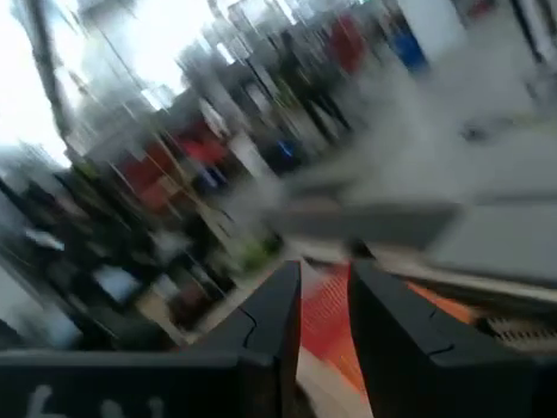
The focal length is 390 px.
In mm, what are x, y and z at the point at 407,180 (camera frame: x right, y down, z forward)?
(873, -189, 2582)

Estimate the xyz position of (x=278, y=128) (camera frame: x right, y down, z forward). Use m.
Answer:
(0.001, -0.792, 3.788)

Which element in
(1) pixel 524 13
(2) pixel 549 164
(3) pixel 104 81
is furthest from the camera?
(3) pixel 104 81

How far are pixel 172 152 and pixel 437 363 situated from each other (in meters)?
3.749

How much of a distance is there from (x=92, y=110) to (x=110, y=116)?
0.154 metres

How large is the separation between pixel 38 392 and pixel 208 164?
148.19 inches

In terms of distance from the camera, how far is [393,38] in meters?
3.825

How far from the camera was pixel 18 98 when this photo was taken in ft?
10.154

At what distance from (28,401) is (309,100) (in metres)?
3.934

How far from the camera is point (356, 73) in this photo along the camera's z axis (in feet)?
12.587

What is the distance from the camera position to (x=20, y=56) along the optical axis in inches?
119.33

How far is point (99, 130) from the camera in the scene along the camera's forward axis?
3.457 m

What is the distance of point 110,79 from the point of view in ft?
11.165

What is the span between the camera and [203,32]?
137.51 inches

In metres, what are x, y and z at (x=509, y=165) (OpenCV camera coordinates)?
(1.314, -0.247, 2.140)

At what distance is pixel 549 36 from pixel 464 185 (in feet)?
4.984

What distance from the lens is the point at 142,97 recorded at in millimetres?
3484

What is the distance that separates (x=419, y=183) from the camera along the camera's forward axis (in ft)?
8.147

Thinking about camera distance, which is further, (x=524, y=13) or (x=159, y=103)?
(x=159, y=103)

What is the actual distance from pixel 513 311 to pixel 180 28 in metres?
3.669

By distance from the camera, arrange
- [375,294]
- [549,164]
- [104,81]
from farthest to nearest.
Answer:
1. [104,81]
2. [549,164]
3. [375,294]

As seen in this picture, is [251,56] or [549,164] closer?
[549,164]

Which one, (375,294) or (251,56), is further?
(251,56)
